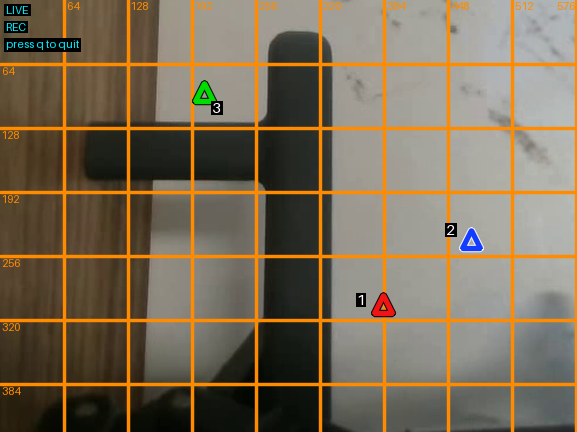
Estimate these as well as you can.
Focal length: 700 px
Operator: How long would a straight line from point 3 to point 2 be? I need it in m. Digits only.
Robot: 0.097
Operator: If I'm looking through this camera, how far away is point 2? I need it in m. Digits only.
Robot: 0.216
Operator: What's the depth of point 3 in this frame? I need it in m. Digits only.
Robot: 0.229
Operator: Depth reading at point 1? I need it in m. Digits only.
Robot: 0.216
